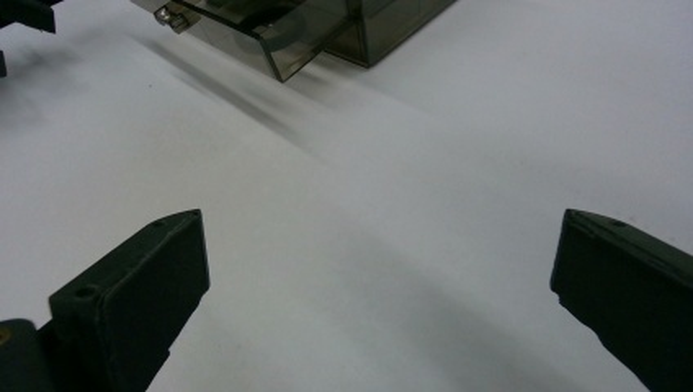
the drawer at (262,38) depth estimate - 7.2 inches.
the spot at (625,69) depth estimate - 8.3 inches.
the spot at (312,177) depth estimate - 7.9 inches.
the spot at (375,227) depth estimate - 6.9 inches.
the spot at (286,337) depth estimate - 5.9 inches.
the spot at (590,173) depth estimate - 6.8 inches.
